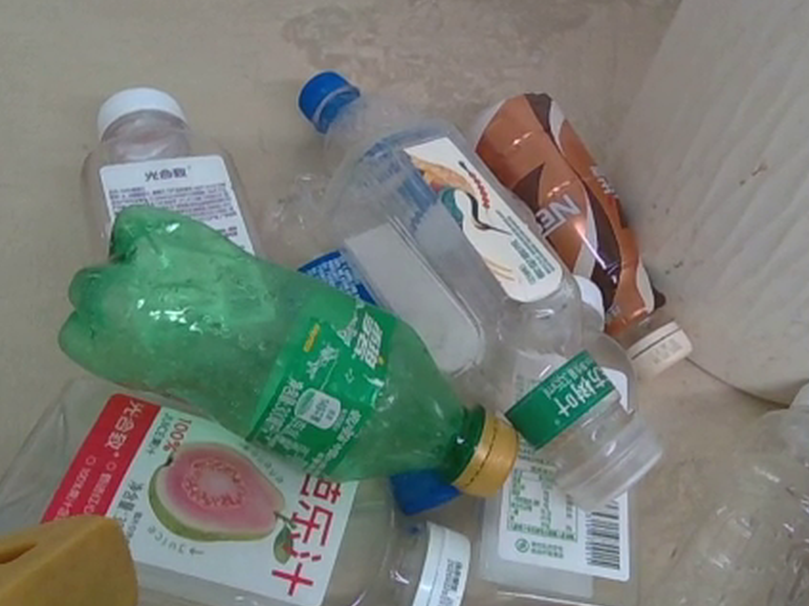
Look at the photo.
Relative to the gripper, the green bottle at (303, 369) is on the left.
Decreasing the gripper's distance from the guava label at (211, 509) requires a lateral move to the left.
Moving the red label at (87, 490) over to the green bottle at (303, 369) requires a horizontal shift in the frame to the right.
In image terms, the vertical direction the guava label at (211, 509) must move to reach the green bottle at (303, 369) is up.
